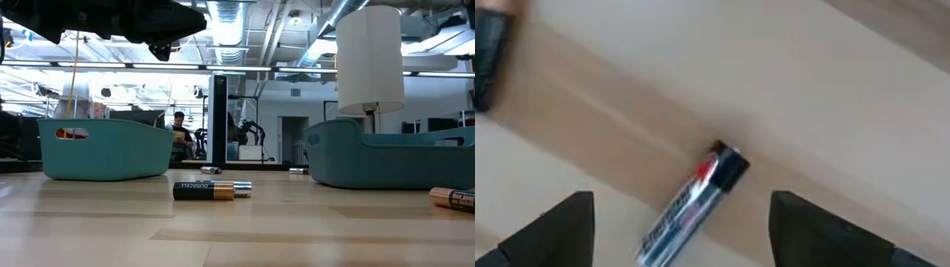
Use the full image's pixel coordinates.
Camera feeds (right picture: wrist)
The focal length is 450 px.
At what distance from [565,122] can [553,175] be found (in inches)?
0.74

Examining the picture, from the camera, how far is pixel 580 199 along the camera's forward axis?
0.316ft

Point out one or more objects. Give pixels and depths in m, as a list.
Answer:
- silver battery (691, 212): 0.143 m

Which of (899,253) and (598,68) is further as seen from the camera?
(598,68)

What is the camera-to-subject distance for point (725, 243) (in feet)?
0.527

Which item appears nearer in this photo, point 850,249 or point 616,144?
point 850,249

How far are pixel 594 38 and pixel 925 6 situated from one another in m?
0.112

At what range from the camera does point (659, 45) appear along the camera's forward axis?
15.1 centimetres

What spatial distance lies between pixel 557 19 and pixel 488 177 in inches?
2.34

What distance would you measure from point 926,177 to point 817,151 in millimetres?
40

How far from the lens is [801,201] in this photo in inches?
3.96

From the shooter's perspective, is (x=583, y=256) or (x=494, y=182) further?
(x=494, y=182)

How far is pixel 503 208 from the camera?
14.7 centimetres

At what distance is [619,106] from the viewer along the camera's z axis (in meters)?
0.150

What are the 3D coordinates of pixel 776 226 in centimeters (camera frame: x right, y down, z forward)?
(1.4, 2.1, 10.4)

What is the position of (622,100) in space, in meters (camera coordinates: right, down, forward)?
(-0.031, -0.011, 0.150)

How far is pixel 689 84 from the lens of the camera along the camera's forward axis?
0.503ft

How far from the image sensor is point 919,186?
0.555 feet
